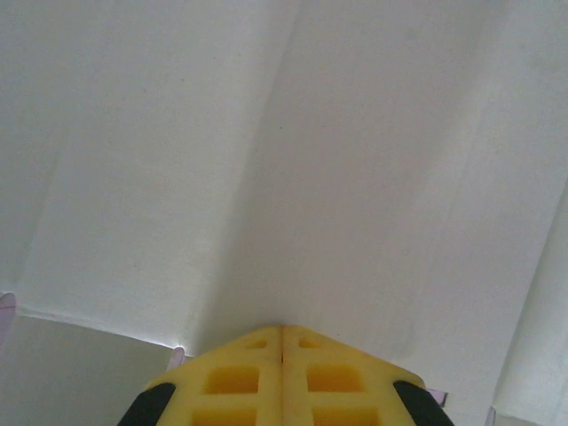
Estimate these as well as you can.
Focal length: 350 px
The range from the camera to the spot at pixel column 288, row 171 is 3.5 inches.
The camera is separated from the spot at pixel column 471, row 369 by 4.2 inches.
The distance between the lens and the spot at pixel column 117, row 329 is 3.2 inches.
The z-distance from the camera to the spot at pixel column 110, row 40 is 3.0 inches.
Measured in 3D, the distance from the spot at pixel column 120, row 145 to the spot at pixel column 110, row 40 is 0.9 inches.
